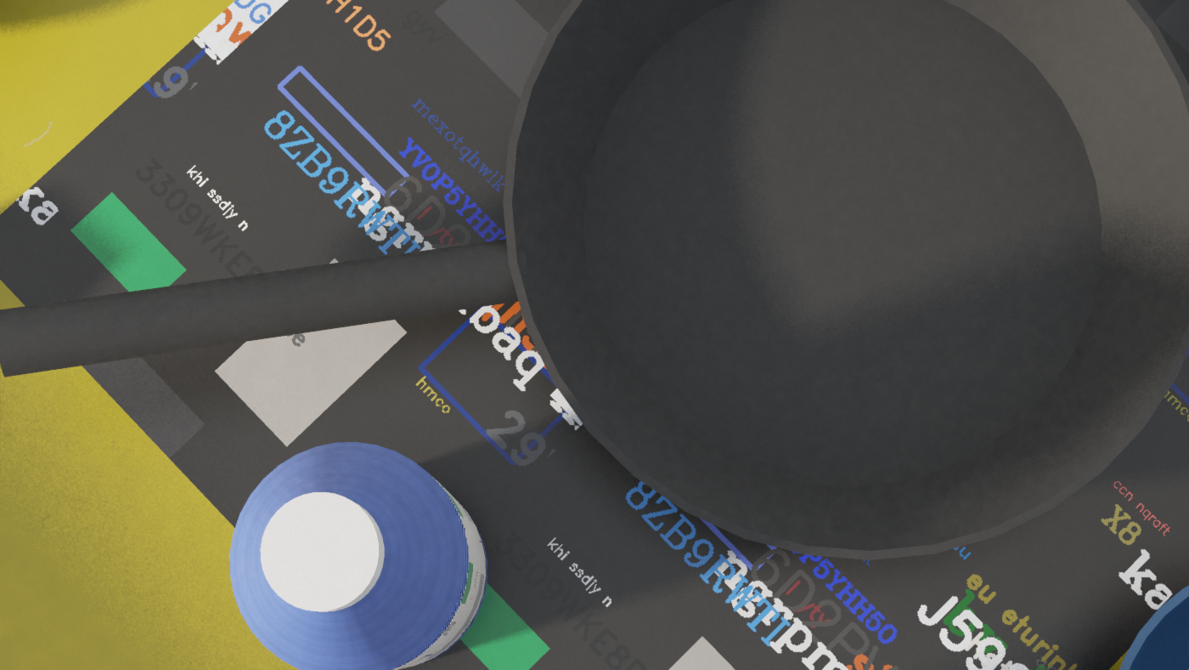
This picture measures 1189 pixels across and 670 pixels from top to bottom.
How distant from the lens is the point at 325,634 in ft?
1.648

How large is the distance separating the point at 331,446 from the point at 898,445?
22.2 cm

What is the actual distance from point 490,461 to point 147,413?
12.3 cm

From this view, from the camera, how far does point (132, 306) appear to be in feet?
1.965

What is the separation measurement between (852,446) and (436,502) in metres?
0.189

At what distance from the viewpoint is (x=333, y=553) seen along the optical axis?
47.2 cm

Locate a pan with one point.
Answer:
(799, 259)

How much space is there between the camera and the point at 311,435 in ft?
2.165

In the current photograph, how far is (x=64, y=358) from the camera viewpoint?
59.6cm

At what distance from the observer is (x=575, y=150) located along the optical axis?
66.1 centimetres

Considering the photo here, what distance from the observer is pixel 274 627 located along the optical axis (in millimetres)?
511

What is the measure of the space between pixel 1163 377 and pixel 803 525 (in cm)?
12.9

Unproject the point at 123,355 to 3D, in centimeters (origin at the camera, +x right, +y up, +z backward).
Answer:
(-15.2, -0.7, -60.2)

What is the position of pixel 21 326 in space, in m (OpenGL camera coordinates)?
(-0.181, 0.003, -0.591)

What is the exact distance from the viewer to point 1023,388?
25.97 inches
